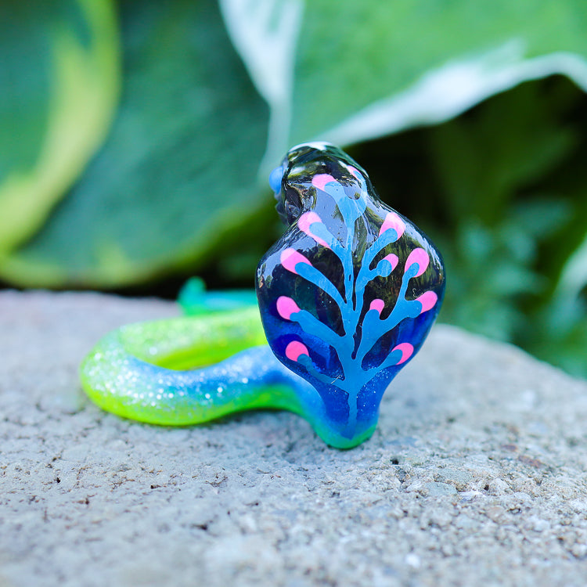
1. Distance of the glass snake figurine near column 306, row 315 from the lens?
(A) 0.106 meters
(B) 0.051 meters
A
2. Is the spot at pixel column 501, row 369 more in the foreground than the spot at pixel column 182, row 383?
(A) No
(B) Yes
A
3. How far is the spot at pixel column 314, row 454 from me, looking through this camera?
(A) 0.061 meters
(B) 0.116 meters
B
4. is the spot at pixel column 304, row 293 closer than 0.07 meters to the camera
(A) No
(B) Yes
A
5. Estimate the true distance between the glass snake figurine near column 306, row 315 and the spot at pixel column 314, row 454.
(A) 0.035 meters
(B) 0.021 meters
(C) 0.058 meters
B
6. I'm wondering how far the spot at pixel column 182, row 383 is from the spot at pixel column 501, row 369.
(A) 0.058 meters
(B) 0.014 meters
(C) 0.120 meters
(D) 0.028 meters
A
